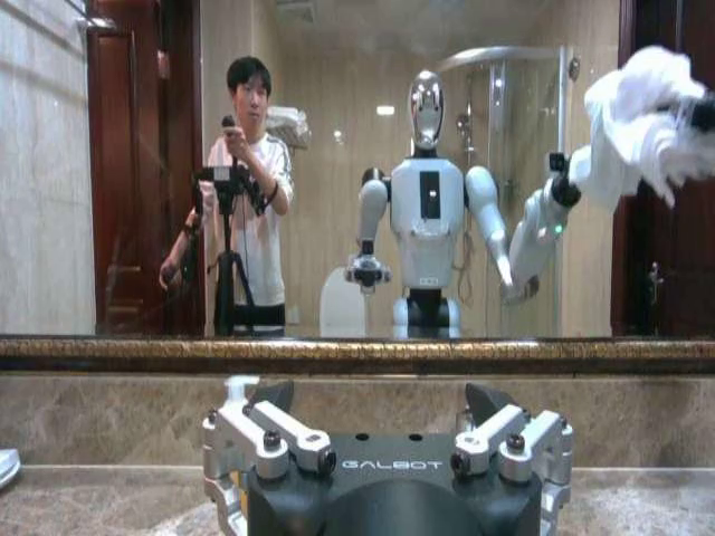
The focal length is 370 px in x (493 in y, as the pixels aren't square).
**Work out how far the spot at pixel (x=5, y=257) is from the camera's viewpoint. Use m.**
0.97 m

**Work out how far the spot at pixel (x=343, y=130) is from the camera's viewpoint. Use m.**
3.04 m

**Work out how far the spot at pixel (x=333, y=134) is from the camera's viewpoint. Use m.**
3.04 m

